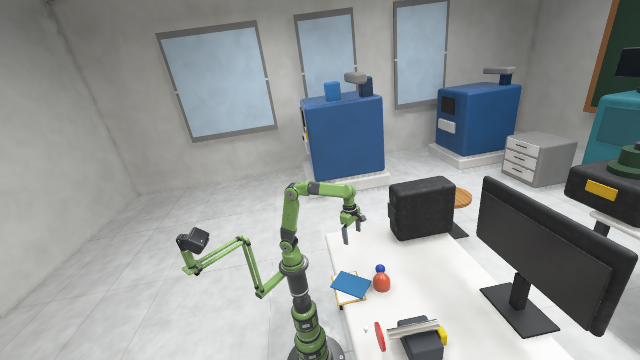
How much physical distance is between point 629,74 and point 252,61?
4.782 meters

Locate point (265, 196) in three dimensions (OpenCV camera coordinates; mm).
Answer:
(-926, 280, 4479)

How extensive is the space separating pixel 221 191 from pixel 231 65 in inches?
87.73

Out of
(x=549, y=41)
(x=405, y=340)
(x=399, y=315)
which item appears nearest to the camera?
(x=405, y=340)

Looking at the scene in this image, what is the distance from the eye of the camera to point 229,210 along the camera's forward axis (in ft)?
13.745

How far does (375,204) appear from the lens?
12.349 feet

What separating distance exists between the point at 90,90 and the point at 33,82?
0.970 meters

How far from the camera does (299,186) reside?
121.8cm

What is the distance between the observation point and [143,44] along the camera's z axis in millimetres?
4286

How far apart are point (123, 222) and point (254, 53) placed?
352.2cm

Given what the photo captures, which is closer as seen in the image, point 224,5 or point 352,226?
point 352,226

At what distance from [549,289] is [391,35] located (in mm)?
4779

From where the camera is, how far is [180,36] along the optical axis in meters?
4.209

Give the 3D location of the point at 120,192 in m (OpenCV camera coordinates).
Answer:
(-3.621, 0.227, 4.783)

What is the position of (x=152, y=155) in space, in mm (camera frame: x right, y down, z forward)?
(-3169, -464, 4986)

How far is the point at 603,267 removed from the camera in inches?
32.22

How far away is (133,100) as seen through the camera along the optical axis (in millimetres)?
4583

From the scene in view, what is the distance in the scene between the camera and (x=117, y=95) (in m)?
4.522

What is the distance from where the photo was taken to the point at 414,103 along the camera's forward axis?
202.06 inches

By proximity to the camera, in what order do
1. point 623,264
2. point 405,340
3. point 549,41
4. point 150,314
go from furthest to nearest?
point 549,41
point 150,314
point 405,340
point 623,264

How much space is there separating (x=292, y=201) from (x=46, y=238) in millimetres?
3932

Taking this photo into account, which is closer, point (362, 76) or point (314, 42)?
point (362, 76)

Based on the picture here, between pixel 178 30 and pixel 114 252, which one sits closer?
pixel 114 252
